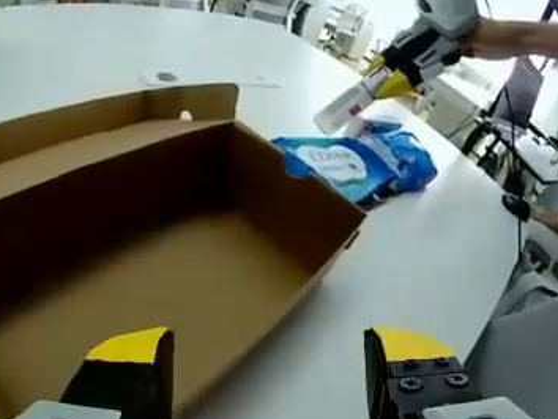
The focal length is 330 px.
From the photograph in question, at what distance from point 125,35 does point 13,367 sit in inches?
27.65

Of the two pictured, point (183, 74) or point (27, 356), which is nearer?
point (27, 356)

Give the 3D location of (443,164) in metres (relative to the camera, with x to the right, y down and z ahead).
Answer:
(0.374, -0.097, 0.685)

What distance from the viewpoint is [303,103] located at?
635 mm

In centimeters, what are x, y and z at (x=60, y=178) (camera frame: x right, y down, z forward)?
(-14.2, -1.8, 18.2)

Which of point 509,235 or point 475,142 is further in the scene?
point 475,142

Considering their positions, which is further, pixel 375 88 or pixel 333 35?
pixel 333 35

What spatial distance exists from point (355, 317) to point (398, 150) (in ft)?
0.974

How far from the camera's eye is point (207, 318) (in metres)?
0.244

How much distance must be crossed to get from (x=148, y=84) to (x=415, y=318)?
0.505m

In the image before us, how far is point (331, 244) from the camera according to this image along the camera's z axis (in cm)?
28.9

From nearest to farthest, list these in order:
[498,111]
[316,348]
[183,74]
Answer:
1. [316,348]
2. [183,74]
3. [498,111]

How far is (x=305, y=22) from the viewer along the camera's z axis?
12.004 feet

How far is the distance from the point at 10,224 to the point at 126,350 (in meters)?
0.150

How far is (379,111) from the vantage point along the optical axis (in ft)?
2.565

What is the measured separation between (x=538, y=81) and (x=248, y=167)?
1.166 metres

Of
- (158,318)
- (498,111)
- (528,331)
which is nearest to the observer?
(158,318)

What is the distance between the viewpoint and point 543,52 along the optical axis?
0.297 m

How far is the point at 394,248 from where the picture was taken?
40.0 cm

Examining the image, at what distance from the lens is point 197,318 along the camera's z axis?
0.792ft

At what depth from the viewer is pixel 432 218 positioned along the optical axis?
49.1 cm

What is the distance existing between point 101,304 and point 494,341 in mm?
420

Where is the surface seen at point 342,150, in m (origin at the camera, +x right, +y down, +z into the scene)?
(0.092, -0.084, 0.465)
